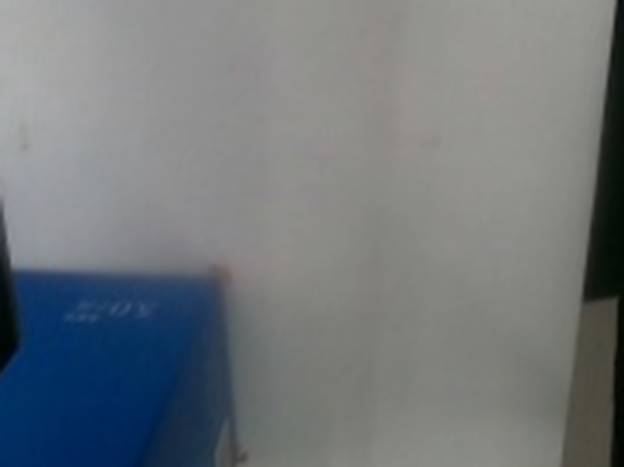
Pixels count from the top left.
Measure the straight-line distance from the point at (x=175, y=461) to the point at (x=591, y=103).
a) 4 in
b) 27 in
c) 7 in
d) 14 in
c
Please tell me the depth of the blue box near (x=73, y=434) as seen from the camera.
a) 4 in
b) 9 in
b
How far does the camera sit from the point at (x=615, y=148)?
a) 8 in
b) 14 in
b
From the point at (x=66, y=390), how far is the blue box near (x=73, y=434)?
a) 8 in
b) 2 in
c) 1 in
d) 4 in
c
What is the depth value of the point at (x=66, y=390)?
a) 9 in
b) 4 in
a
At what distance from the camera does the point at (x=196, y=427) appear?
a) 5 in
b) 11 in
b
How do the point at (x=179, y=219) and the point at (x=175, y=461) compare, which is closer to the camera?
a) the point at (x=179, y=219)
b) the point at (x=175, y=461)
b
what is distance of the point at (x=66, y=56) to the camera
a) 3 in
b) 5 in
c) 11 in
c
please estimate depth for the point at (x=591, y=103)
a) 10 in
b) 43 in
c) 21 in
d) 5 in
a
